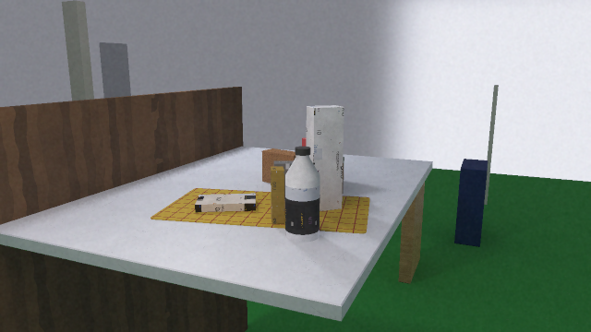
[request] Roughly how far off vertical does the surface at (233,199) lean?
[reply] 89 deg
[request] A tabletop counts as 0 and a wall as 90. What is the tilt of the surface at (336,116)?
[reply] 90 deg
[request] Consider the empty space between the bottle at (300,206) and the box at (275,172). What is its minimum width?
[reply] 0.038 m
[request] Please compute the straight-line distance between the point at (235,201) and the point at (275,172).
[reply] 0.171 m
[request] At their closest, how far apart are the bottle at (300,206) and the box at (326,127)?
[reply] 0.109 m
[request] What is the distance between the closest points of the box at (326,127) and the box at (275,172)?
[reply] 0.079 m
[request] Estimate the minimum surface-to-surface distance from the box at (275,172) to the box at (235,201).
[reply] 0.066 m
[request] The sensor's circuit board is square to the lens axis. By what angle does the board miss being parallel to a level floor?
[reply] 77 deg
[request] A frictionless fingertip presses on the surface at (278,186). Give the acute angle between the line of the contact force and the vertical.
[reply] 90 deg
